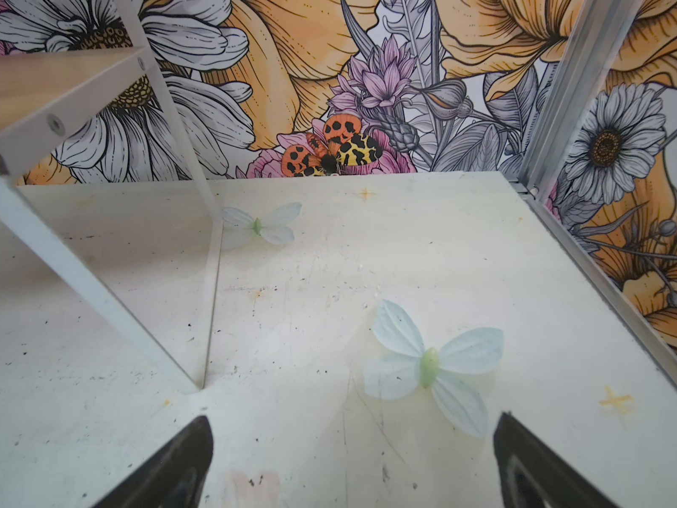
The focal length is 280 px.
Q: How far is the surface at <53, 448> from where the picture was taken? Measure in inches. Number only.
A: 7.3
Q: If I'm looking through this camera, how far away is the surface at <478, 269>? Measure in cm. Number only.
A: 27.4
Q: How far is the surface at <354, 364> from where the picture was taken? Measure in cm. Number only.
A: 21.1
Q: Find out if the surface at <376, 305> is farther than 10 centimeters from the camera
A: Yes
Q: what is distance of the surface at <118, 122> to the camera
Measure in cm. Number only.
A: 41.9
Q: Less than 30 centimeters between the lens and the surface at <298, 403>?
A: Yes
